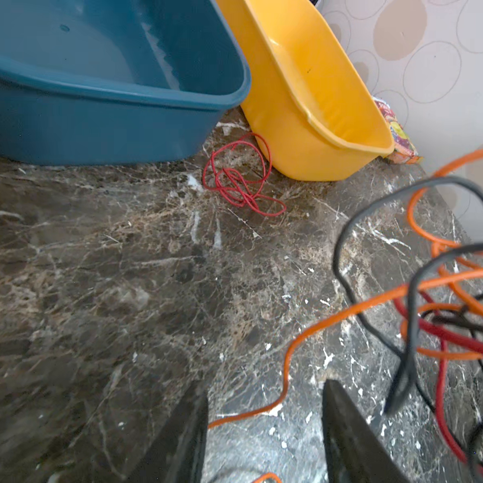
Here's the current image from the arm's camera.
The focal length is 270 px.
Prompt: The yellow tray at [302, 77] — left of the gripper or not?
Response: No.

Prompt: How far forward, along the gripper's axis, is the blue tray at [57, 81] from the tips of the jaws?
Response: Roughly 2.0 inches.

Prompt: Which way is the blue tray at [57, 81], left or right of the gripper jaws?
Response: Left.

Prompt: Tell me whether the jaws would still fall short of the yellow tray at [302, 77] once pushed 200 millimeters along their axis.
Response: Yes.

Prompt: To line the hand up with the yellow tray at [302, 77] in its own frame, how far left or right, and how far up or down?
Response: 2.2 inches right and 4.3 inches up.

